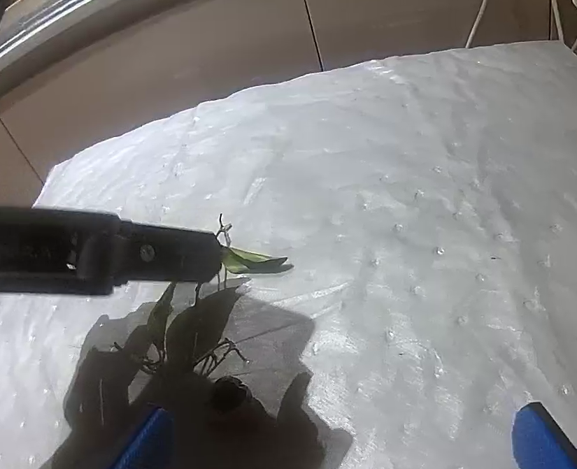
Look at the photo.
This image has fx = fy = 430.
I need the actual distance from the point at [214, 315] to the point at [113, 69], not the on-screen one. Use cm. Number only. 40.5
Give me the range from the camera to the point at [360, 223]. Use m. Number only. 0.241
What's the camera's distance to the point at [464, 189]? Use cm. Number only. 23.8
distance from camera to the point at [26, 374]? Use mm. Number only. 238
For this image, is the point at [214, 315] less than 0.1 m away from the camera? no
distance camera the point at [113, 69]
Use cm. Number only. 48.3
